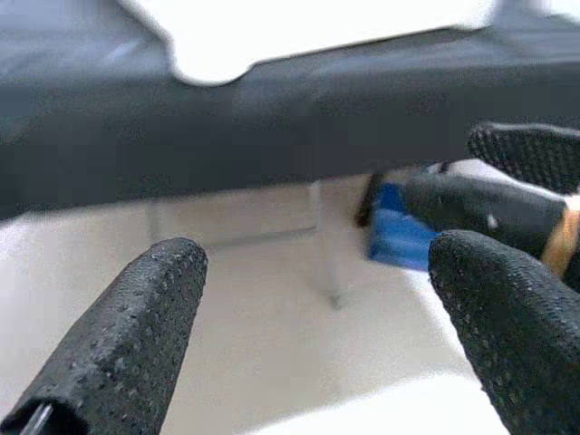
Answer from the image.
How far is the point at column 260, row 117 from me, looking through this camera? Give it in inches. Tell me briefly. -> The camera is separated from the point at column 260, row 117 by 10.7in.
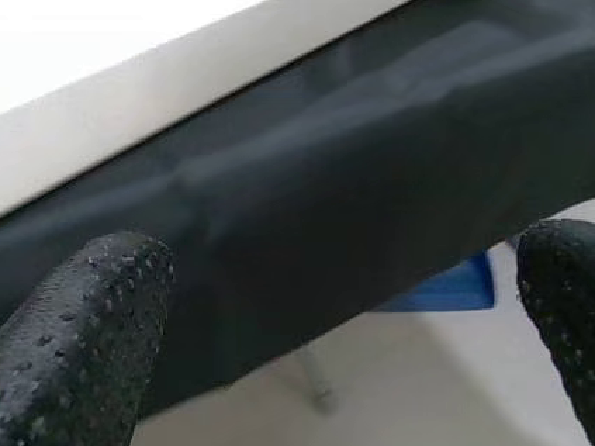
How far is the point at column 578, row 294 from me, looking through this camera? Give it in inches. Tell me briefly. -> The camera is separated from the point at column 578, row 294 by 3.3in.
